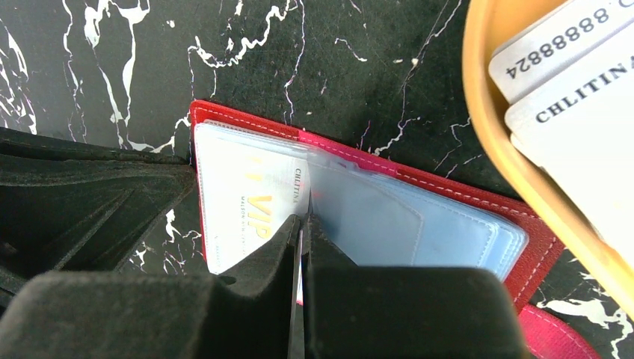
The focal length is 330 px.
jaw tips to the white credit card at (x=254, y=179) forward along the approach axis: 1.4 cm
left/right shift for the white credit card at (x=254, y=179): Left 2.1 cm
lateral gap from the fingertips to the red card holder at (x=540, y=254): Right 8.4 cm
